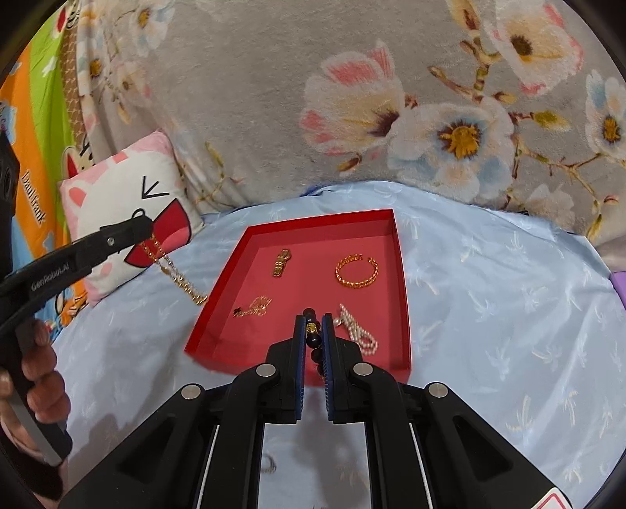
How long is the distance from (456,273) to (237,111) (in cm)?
45.1

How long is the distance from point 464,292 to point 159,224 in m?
0.596

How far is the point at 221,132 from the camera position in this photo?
16.09 inches

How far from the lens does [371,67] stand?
0.799ft

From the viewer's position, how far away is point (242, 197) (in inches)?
21.18

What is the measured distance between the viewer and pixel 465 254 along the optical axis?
0.296 metres

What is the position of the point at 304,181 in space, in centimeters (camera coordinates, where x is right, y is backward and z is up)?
(-2.0, -46.8, 16.5)

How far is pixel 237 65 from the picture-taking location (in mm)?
286

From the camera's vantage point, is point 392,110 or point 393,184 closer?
point 392,110

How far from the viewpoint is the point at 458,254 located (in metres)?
0.300

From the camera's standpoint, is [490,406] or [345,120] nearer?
[490,406]

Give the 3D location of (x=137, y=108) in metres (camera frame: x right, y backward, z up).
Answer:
(-0.479, -0.420, 0.419)

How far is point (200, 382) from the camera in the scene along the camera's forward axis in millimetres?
253

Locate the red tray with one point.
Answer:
(399, 270)

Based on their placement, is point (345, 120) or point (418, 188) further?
point (418, 188)

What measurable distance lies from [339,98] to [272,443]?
44.6cm

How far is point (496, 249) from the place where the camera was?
28.1 centimetres

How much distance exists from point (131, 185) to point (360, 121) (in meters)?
0.503
